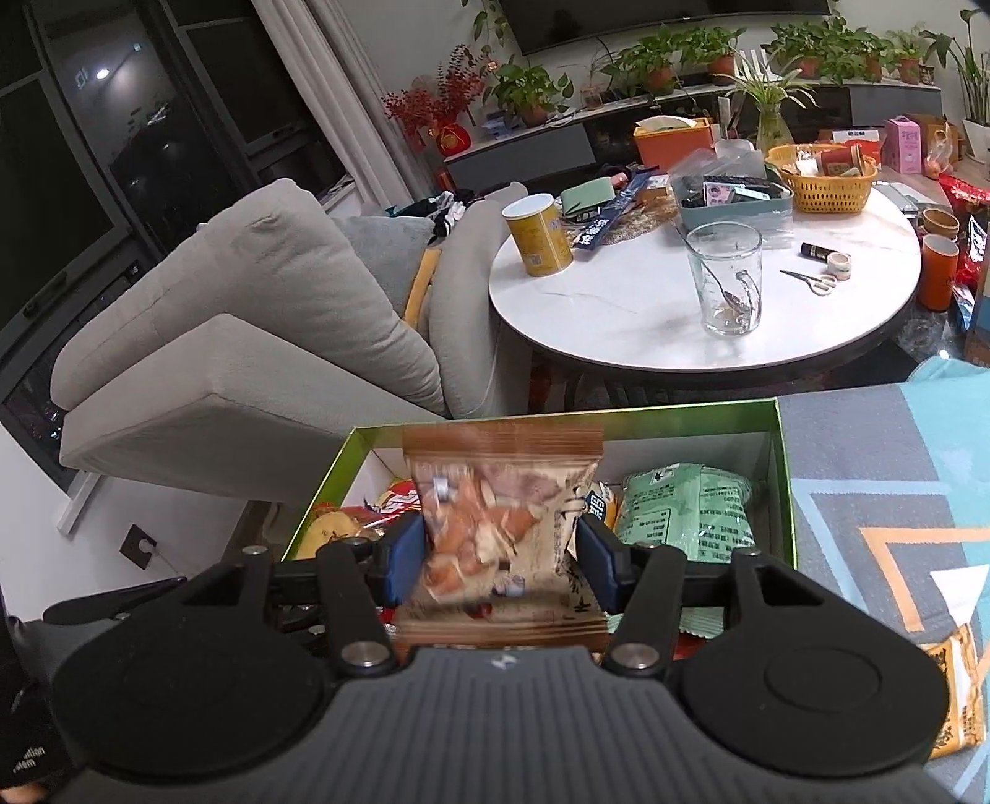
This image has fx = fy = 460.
- object width the brown-edged snack packet at (502, 526): 4.9cm
- line length the grey sofa at (260, 321) to the round white counter at (619, 310): 43.3cm
- closer to viewer the pale green packet at (687, 511) vs the grey sofa at (260, 321): the pale green packet
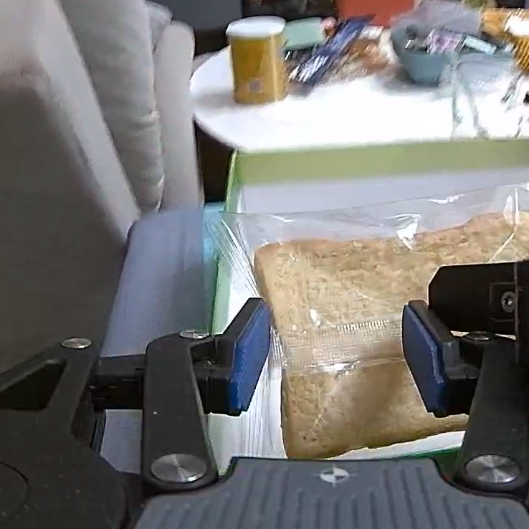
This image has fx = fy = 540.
- object width the yellow can at (256, 62): 7.9cm
- line length the round white table at (370, 115) to the yellow can at (256, 62): 18.3cm
